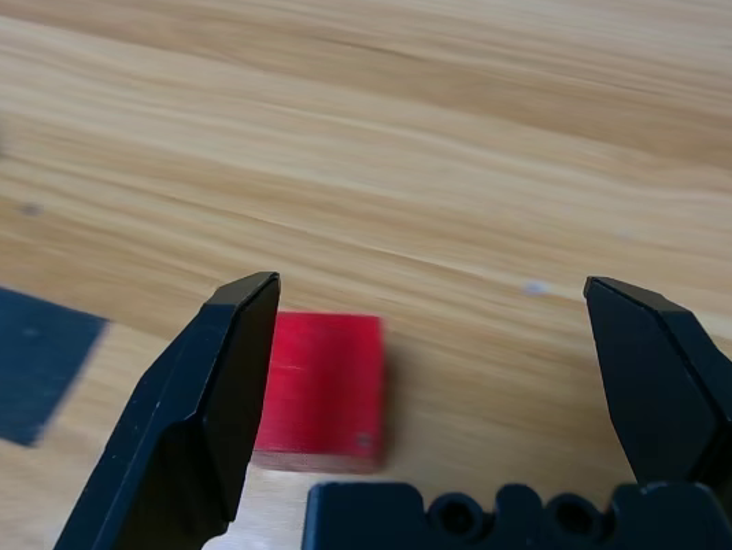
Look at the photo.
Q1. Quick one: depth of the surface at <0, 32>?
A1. 30.8 cm

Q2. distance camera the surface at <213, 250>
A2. 22.5 cm

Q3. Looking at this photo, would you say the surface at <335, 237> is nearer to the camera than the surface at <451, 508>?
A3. No

